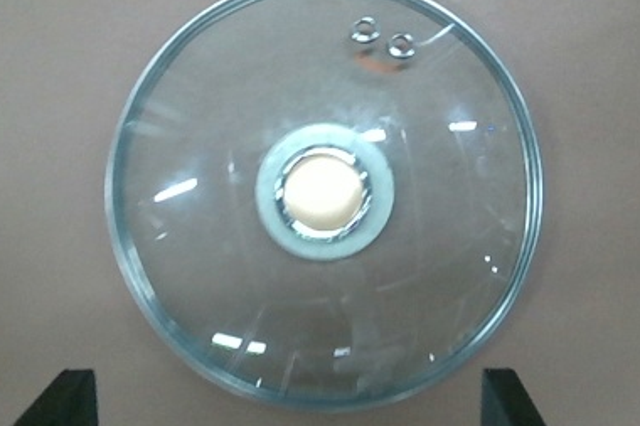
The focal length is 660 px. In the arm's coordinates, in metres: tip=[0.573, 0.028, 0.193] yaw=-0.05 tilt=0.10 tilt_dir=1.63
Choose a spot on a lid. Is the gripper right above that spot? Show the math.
Lid: pixel (191, 179)
Going straight down, the gripper lands at: (316, 258)
Offset right in the picture ≈ -0.071 m
Offset up in the picture ≈ 0.041 m
Picture right, in the arm's axes = (cos(yaw), sin(yaw)) = (cos(-0.05), sin(-0.05)) = (0.999, -0.050)
Picture up, in the arm's axes = (-sin(yaw), cos(yaw)) = (0.050, 0.999)
Move = offset right × picture right + offset up × picture up = -0.071 × (0.999, -0.050) + 0.041 × (0.050, 0.999) = (-0.069, 0.045) m
Goal = tip + move = (0.573, 0.028) + (-0.069, 0.045) = (0.504, 0.073) m
Distance to move = √((-0.069)² + 0.045²) = 0.082 m
Lined up (within 0.02 m)? 0.082 ≥ 0.02, so no
